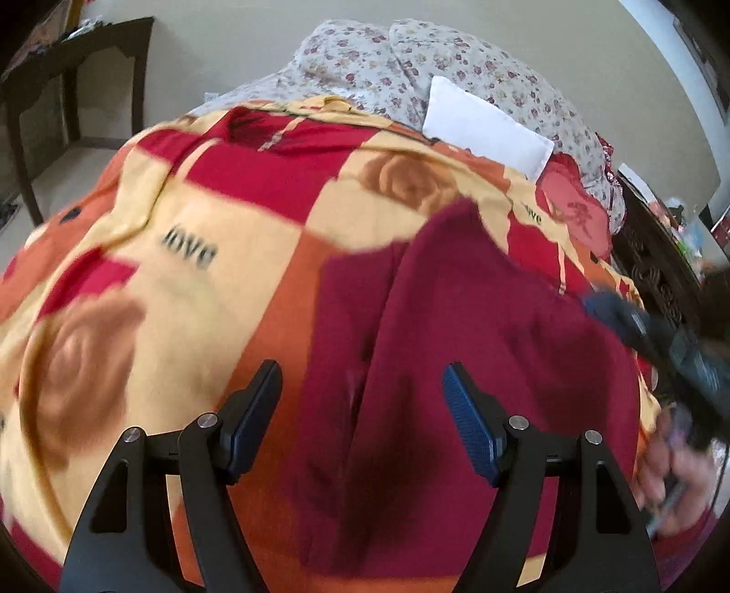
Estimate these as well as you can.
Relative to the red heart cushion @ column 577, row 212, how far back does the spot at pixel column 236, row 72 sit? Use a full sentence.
Seen from the camera, the spot at pixel column 236, row 72 lies further off than the red heart cushion @ column 577, row 212 by about 16.9 centimetres.
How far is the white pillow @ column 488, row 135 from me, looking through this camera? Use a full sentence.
In this image, the depth of the white pillow @ column 488, row 135 is roughly 60.4 centimetres.
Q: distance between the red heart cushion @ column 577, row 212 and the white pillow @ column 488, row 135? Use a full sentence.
The red heart cushion @ column 577, row 212 and the white pillow @ column 488, row 135 are 38.2 centimetres apart.
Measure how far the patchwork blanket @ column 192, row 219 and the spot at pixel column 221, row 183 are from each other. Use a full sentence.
The distance separating the patchwork blanket @ column 192, row 219 and the spot at pixel column 221, row 183 is roughly 4.1 centimetres.
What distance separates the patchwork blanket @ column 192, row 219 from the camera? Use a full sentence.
From the lens, the patchwork blanket @ column 192, row 219 is about 18.8 centimetres away.
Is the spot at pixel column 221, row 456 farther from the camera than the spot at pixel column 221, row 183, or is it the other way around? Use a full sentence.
From the camera's viewpoint, the farther of the spot at pixel column 221, row 456 and the spot at pixel column 221, row 183 is the spot at pixel column 221, row 183.
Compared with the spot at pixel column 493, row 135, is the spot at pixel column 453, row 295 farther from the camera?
nope
